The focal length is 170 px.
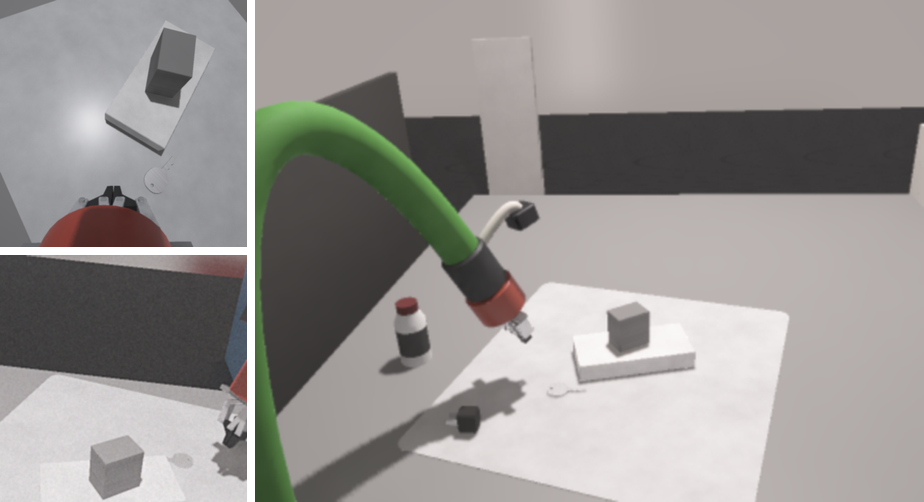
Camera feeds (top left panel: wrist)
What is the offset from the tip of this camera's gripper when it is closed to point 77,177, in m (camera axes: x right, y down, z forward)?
(-0.044, 0.004, 0.053)

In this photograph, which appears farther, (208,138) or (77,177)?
(208,138)

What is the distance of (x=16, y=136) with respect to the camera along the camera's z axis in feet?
0.65

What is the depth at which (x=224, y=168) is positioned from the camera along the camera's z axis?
21.8 cm

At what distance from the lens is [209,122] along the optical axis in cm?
23.1

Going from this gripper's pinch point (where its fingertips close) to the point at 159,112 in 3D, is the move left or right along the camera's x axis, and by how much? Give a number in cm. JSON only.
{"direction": "right", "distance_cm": 4.9}

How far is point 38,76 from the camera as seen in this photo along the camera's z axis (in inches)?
8.67

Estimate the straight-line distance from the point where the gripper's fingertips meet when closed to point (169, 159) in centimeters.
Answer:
9.5

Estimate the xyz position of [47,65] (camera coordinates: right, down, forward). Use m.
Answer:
(-0.098, -0.075, 0.225)

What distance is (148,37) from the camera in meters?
0.25

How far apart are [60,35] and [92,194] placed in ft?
0.69

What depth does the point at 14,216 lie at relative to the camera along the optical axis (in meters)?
0.18

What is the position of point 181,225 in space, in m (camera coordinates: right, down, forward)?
(0.066, 0.114, 0.196)

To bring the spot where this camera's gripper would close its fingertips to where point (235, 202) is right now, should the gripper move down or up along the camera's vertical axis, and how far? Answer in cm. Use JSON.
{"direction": "down", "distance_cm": 3.8}

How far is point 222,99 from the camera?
0.794 feet

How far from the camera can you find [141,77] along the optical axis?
0.21 m

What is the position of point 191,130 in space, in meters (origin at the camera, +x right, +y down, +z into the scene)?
(0.088, 0.009, 0.225)

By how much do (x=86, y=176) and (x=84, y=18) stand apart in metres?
0.22

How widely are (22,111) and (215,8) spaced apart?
32.9 centimetres

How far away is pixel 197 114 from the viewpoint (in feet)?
0.76

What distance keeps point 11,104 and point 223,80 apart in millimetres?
282

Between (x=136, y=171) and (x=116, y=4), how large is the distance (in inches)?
9.64

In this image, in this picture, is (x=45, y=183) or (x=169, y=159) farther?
(x=169, y=159)

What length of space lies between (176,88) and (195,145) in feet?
0.27
